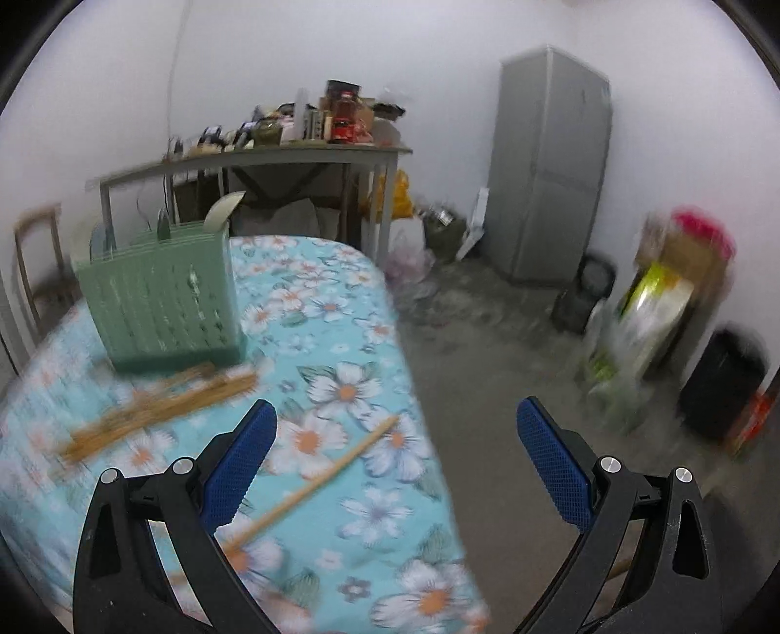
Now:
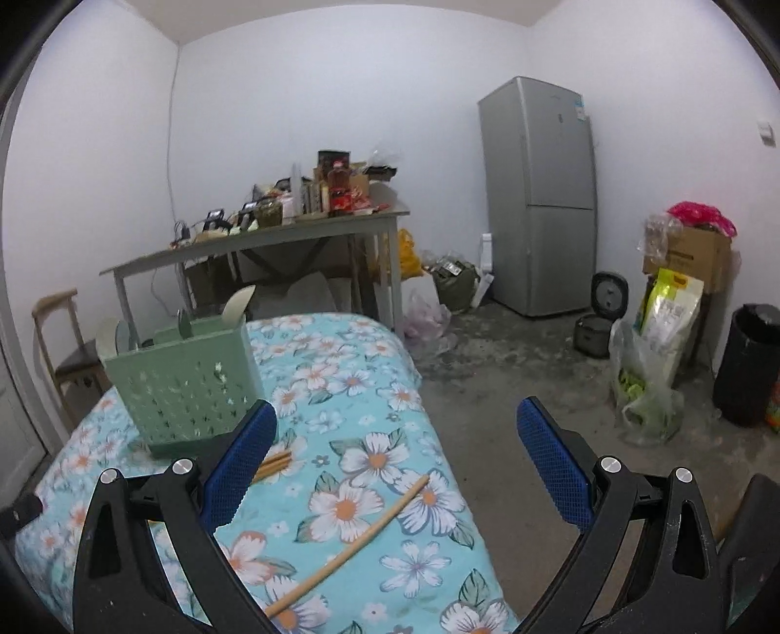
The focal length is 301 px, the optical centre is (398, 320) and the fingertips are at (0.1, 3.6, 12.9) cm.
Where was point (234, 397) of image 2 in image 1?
[206, 309]
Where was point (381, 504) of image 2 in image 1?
[346, 440]
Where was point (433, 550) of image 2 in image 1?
[395, 497]
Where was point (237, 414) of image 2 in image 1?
[206, 330]
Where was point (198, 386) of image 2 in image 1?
[168, 295]
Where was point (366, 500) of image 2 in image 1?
[330, 433]
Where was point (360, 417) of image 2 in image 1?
[333, 345]
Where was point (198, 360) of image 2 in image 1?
[172, 264]
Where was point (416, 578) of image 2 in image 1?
[375, 526]
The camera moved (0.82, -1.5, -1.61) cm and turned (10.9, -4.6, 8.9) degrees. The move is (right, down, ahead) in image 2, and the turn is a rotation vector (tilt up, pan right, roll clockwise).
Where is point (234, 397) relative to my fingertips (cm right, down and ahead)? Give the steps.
Same point in image 1: (206, 309)
Lens distortion: too large to triangulate
Estimated depth ~ 26.8 cm
Right of the camera ~ -16.8 cm
Down from the camera ~ 7.8 cm
From the fingertips = (right, down, depth) - fingertips = (-16.8, 7.8, 26.8) - (0.1, 3.6, 12.9) = (-16.9, 4.2, 13.9) cm
Between the fingers? no
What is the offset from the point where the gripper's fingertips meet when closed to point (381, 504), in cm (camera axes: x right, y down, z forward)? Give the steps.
Same point in image 1: (346, 440)
Lens distortion: too large to triangulate
Estimated depth ~ 21.9 cm
Right of the camera ~ -1.4 cm
Down from the camera ~ 15.4 cm
From the fingertips = (right, down, depth) - fingertips = (-1.4, 15.4, 21.9) - (0.1, 3.6, 12.9) = (-1.5, 11.8, 9.0) cm
Between the fingers? no
